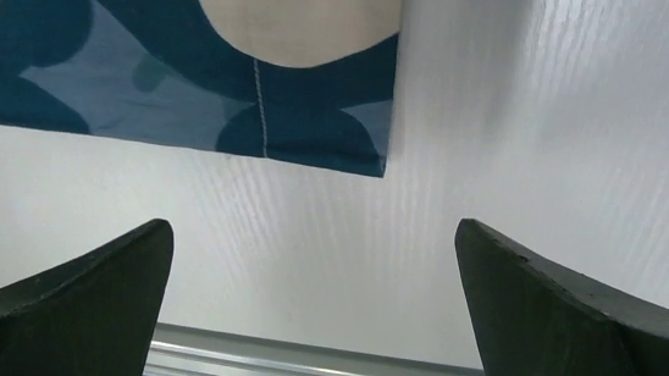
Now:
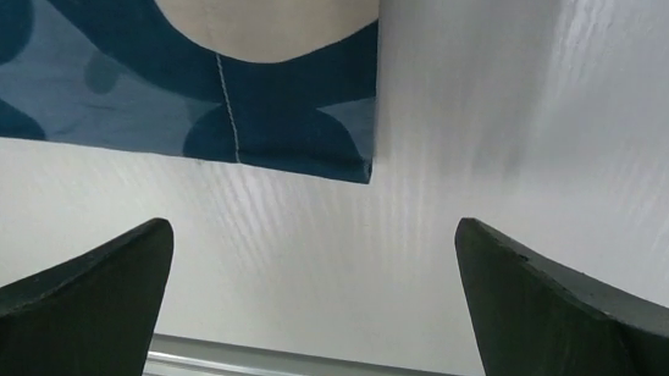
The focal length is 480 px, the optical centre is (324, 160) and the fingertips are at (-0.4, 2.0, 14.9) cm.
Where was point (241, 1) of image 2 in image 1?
[280, 14]
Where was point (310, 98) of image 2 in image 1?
[335, 99]
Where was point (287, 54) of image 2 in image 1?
[317, 60]
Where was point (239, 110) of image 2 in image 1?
[270, 109]
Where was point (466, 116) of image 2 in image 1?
[472, 116]
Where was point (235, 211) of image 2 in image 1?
[256, 204]
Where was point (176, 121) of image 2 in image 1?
[212, 118]
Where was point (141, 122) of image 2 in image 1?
[179, 119]
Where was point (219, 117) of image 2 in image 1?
[251, 115]
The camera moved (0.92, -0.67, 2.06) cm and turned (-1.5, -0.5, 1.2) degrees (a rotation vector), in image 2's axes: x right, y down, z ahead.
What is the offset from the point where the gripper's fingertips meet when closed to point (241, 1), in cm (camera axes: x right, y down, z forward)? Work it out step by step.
Same point in image 1: (280, 14)
Lens distortion: small
With the camera's turn undone = (280, 14) rotated by (1.5, 0.5, -1.2) degrees = (281, 1)
Shift in x = 281 − 241 = 40 px
Pixels from centre = 281 − 324 = -43 px
Depth = (focal length × move right − pixels from centre × move ahead) / shift = (480 × 0.92 − (-43) × 2.06) / 40 = (441.6 − (-88.58)) / 40 = 530.18 / 40 = 13.3 cm
Right of the camera = (x − centre x) × depth / focal length = (241 − 324) × 13.3 / 480 = -2.3 cm
Down from the camera = (y − centre y) × depth / focal length = (1 − 160) × 13.3 / 480 = -4.4 cm
Offset = (right, down, depth) − fingertips = (-2.3, -4.4, 13.3) − (-0.4, 2.0, 14.9) = (-1.9, -6.4, -1.6) cm
Between the fingers? no
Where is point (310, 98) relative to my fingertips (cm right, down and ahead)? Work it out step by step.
Same point in image 1: (335, 99)
Lens distortion: small
With the camera's turn undone = (335, 99) rotated by (1.5, 0.5, -1.2) degrees = (338, 86)
Shift in x = 338 − 310 = 28 px
Pixels from centre = 338 − 324 = 14 px
Depth = (focal length × move right − pixels from centre × move ahead) / shift = (480 × 0.92 − 14 × 2.06) / 28 = (441.6 − 28.84) / 28 = 412.76 / 28 = 14.7 cm
Right of the camera = (x − centre x) × depth / focal length = (310 − 324) × 14.7 / 480 = -0.4 cm
Down from the camera = (y − centre y) × depth / focal length = (98 − 160) × 14.7 / 480 = -1.9 cm
Offset = (right, down, depth) − fingertips = (-0.4, -1.9, 14.7) − (-0.4, 2.0, 14.9) = (0.0, -3.9, -0.2) cm
Between the fingers? no
